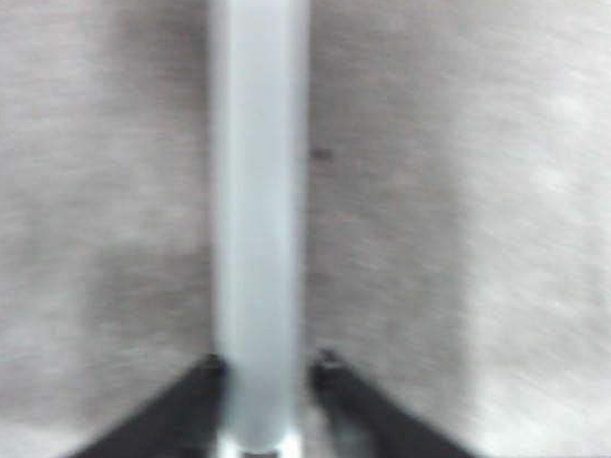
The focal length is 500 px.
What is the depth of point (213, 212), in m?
0.135
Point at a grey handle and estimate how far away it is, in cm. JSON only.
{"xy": [257, 197], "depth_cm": 12.4}
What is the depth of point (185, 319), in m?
0.134
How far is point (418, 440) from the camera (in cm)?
8.5
